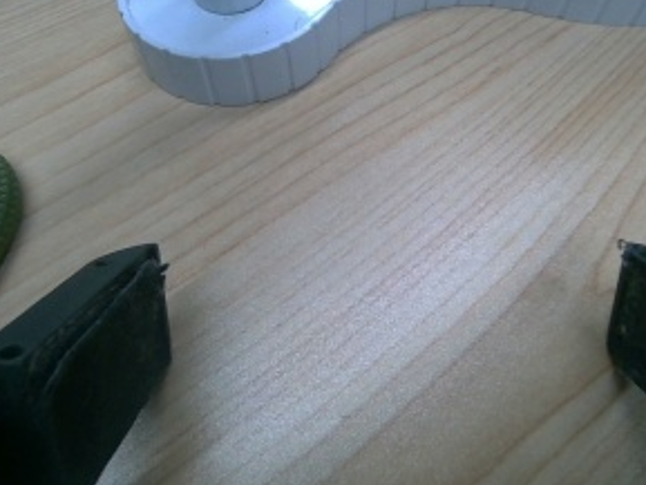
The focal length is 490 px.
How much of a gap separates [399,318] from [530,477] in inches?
1.42

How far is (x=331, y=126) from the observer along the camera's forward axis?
0.122 m

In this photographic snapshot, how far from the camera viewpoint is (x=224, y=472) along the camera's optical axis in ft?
0.283

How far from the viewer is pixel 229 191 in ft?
0.373

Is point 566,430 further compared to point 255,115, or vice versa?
point 255,115

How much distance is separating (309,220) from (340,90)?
0.040 meters

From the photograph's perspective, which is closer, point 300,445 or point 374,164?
point 300,445

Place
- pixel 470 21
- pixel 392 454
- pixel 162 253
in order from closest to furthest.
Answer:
pixel 392 454
pixel 162 253
pixel 470 21

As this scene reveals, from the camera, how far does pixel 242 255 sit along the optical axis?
10.6 cm

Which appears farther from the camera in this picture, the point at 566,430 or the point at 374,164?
the point at 374,164

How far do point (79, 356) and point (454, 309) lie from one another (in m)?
0.068

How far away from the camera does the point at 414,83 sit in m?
0.127

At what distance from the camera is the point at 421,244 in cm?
10.5

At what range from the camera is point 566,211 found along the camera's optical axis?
0.354 ft

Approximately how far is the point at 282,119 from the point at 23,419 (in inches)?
3.49

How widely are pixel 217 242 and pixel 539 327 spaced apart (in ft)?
0.229

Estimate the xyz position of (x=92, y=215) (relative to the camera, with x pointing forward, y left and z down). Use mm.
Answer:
(112, 53, -6)

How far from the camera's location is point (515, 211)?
0.108 metres

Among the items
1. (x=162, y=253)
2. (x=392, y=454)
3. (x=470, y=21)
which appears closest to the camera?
(x=392, y=454)

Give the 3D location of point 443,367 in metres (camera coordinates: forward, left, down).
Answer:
(0.093, -0.023, 0.024)

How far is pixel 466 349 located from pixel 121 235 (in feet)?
0.255

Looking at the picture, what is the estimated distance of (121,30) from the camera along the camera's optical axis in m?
0.140

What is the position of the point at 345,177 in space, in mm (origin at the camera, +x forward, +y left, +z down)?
(114, -5, -15)
